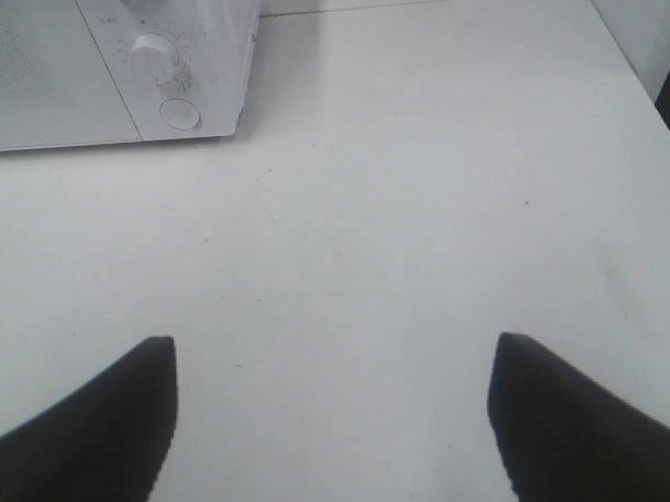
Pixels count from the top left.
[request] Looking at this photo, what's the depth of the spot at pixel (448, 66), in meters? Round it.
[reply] approximately 0.59 m
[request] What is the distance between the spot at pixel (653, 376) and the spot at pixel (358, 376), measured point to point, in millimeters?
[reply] approximately 194 mm
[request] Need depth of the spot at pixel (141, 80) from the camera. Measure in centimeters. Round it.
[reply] approximately 47 cm
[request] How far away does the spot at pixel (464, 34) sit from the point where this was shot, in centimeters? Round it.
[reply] approximately 62 cm
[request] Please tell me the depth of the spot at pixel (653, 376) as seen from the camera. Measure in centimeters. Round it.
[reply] approximately 37 cm
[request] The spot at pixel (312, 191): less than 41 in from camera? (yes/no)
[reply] yes
